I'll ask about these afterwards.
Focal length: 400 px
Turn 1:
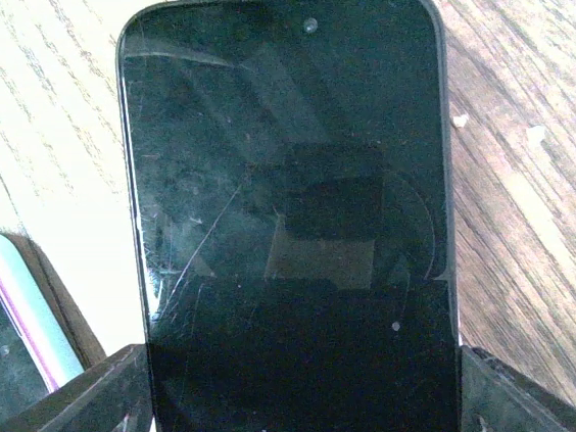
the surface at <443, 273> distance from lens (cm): 8.4
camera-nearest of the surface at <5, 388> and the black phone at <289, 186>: black phone at <289, 186>
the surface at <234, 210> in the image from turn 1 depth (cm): 8.8
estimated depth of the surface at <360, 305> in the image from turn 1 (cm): 8.6
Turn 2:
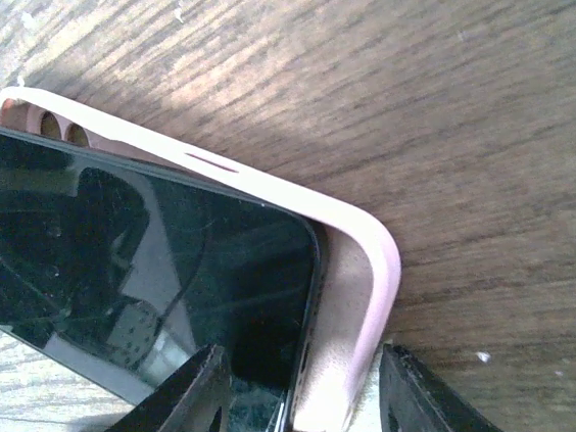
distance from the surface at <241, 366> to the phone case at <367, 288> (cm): 3.7
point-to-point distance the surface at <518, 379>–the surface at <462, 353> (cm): 1.2
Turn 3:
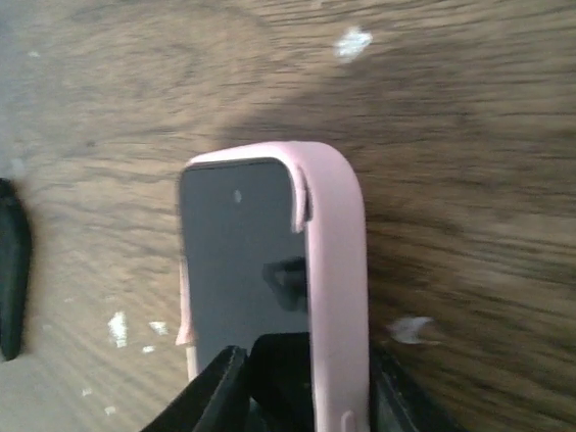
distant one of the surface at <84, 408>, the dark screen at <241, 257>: surface at <84, 408>
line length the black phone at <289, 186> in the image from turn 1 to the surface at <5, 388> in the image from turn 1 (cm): 10.2
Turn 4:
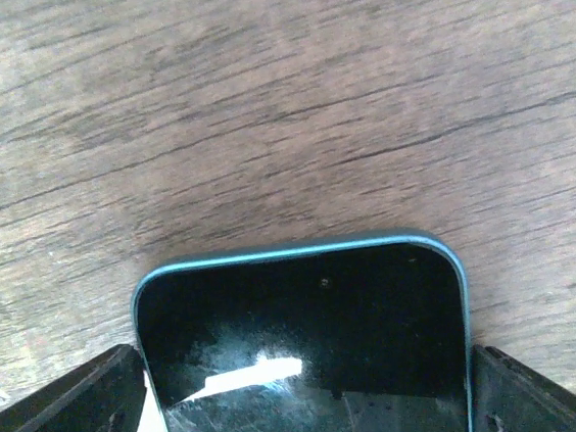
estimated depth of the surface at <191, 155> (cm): 8.7
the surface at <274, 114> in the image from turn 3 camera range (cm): 11.1
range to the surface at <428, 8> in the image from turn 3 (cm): 8.0
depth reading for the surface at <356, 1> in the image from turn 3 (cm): 9.0
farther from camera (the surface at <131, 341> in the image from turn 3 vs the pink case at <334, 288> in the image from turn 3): surface at <131, 341> in the image from turn 3
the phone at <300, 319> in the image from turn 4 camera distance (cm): 8.6
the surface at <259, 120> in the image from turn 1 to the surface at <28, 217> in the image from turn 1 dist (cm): 9.9
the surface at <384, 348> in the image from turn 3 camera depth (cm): 8.6
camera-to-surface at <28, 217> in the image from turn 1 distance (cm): 13.7
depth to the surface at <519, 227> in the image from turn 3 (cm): 7.2
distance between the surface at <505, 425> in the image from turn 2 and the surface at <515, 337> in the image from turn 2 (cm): 2.1
